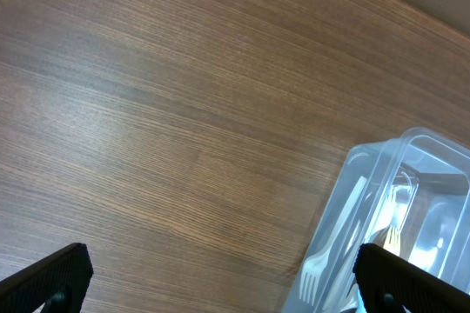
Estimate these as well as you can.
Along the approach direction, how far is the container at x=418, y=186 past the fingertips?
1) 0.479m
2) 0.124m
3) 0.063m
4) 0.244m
4)
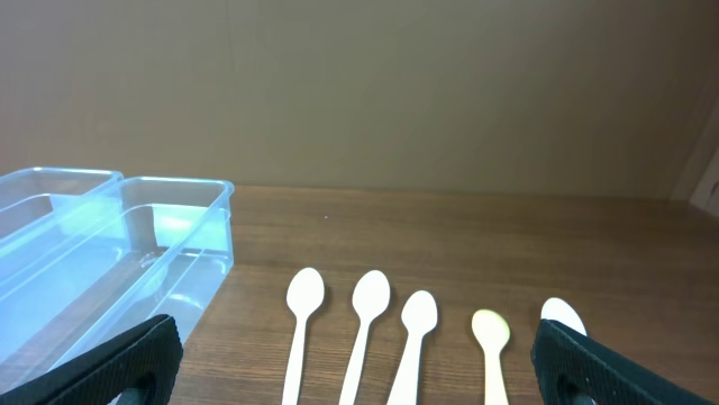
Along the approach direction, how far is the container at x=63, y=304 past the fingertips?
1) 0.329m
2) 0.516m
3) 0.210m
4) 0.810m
3)
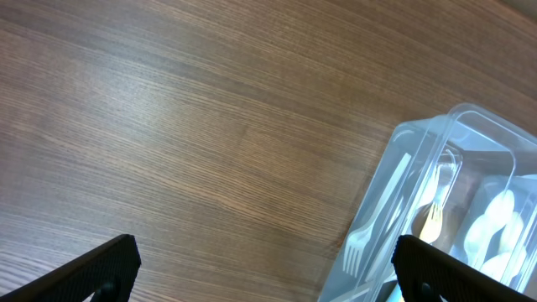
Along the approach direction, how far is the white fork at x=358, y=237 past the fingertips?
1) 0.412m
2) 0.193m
2)
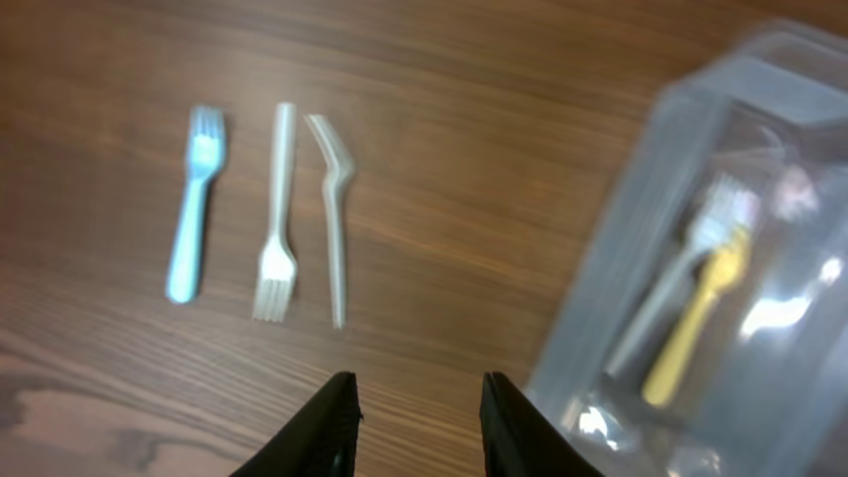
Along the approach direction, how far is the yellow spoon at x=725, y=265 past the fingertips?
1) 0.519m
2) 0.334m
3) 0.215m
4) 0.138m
3)
